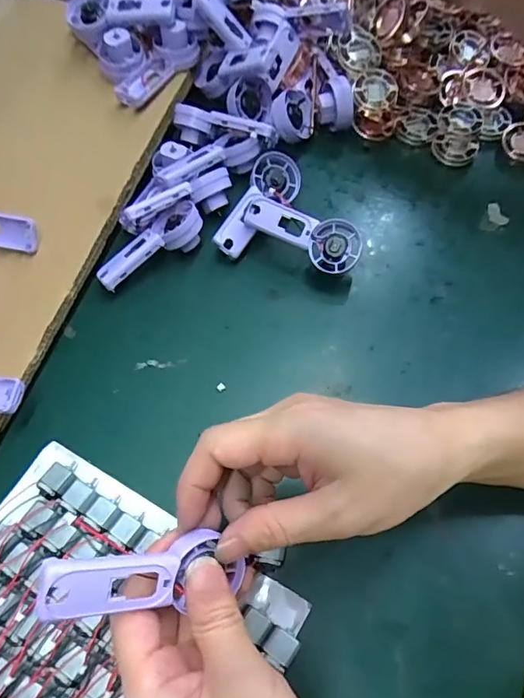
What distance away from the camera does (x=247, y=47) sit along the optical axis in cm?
46.4

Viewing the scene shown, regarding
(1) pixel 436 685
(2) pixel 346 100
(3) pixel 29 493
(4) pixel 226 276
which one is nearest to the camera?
(1) pixel 436 685

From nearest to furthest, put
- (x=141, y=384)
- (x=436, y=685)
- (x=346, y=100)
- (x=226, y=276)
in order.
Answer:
(x=436, y=685) → (x=141, y=384) → (x=226, y=276) → (x=346, y=100)

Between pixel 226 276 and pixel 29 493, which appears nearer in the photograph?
pixel 29 493

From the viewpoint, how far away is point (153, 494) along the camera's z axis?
1.032 feet

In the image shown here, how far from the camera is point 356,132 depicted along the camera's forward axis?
1.523 ft

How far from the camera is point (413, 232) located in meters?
0.419

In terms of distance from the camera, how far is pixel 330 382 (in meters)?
0.352

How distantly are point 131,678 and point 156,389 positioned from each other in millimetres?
204

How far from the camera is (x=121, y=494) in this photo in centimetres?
31.1

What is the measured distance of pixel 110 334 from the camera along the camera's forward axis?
1.230 ft

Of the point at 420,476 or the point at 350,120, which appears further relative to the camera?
the point at 350,120

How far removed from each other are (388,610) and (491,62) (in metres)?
0.488

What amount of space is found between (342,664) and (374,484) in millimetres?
140

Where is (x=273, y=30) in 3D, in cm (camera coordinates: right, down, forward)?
(1.1, -27.4, 47.6)

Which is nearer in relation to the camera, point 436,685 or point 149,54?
point 436,685

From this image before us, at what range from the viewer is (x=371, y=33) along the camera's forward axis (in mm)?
483

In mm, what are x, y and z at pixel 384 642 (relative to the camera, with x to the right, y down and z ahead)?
(74, 179, 264)

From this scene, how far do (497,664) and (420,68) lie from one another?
0.490 metres

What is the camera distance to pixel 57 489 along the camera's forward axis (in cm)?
30.2

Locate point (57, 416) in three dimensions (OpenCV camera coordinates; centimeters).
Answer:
(-14.8, 5.2, 34.3)

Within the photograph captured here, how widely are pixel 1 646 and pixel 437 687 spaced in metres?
0.257

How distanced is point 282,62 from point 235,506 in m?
0.401
